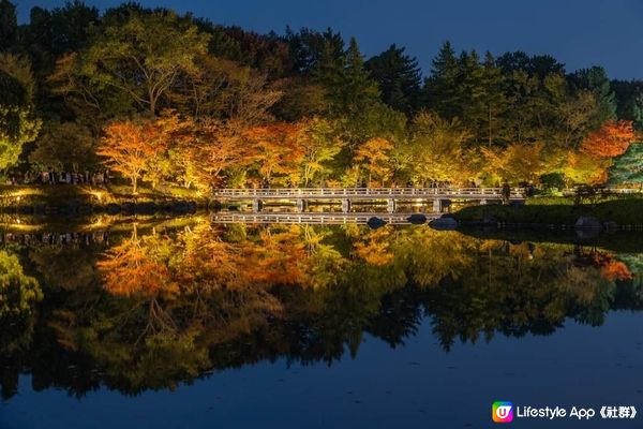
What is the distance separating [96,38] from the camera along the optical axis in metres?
59.0

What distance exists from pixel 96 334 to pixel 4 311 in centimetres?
319

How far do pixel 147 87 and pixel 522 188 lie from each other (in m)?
32.4

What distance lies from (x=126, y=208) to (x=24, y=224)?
13.4m

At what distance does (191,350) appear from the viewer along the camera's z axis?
12.9 metres

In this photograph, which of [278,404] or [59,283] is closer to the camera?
[278,404]

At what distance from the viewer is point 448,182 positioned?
67.1m

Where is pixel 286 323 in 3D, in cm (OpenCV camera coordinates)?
(-73, 227, 1495)

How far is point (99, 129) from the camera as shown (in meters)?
59.0

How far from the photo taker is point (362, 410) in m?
9.89

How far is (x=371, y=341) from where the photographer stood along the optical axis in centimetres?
1373

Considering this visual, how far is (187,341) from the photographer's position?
44.2ft

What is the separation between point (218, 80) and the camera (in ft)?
208

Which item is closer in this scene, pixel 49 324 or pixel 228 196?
pixel 49 324

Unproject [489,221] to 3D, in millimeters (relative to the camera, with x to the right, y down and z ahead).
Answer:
(9738, 404, 41500)

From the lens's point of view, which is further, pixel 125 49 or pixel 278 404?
pixel 125 49

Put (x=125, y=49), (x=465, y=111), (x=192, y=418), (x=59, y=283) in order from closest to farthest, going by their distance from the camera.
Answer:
(x=192, y=418), (x=59, y=283), (x=125, y=49), (x=465, y=111)

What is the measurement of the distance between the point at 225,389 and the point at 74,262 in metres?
15.4

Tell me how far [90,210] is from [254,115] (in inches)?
647

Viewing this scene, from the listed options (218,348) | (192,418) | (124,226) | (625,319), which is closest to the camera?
(192,418)

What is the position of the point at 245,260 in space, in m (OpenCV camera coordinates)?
(-2.67, 1.61, 25.23)

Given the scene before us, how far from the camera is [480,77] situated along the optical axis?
71.6m

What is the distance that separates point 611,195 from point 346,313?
28256mm
